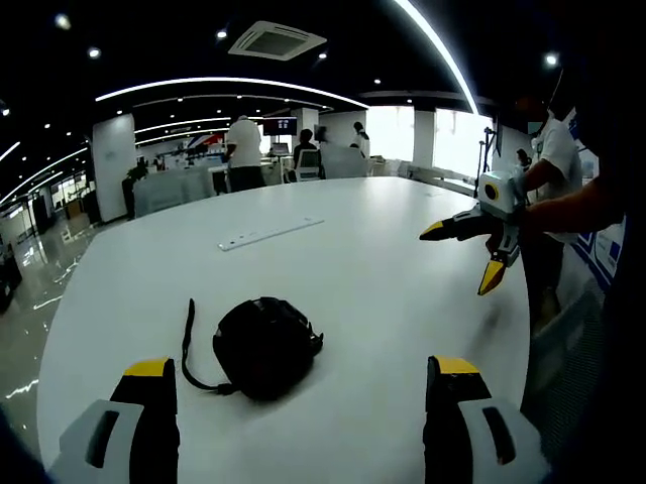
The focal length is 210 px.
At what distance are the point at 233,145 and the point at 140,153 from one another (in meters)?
4.30

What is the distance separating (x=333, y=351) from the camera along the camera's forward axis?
8.83 inches

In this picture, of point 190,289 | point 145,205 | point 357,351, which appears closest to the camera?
point 357,351

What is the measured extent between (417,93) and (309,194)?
220.55 inches

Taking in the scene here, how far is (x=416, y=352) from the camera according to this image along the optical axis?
215mm

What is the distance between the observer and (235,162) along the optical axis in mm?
2854

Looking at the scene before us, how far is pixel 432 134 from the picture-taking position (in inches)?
170.86

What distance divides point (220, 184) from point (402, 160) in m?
4.70

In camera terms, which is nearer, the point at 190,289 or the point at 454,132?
the point at 190,289

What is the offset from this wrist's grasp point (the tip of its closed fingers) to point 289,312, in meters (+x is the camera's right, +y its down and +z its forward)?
(-0.023, -0.011, 0.059)

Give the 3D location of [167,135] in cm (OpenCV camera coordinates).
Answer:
(-426.0, -353.4, 448.5)

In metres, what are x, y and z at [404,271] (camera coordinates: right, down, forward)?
(0.173, 0.030, 0.374)

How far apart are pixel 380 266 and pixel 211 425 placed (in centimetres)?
36.2

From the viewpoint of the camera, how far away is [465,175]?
4.03 meters

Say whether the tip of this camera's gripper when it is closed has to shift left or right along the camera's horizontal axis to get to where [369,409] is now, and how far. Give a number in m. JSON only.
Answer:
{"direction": "right", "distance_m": 0.051}

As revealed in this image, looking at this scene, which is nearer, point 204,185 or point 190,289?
point 190,289

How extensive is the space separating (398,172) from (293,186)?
199.30 inches

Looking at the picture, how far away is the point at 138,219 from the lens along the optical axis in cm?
66.7

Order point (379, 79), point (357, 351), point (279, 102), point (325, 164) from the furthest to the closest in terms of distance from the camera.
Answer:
point (279, 102)
point (379, 79)
point (325, 164)
point (357, 351)

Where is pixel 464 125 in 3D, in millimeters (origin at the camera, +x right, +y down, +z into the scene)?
(3914, -3335, 3653)

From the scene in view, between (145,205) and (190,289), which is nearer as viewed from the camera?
(190,289)

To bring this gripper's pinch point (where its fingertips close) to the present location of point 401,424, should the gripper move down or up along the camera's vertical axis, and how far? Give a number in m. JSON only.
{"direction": "down", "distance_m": 0.098}

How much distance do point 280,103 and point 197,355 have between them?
7195 mm

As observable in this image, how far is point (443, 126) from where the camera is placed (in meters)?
4.08

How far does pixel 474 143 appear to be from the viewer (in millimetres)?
3597

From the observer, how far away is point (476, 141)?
3.54 m

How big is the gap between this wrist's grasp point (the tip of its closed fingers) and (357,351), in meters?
0.13
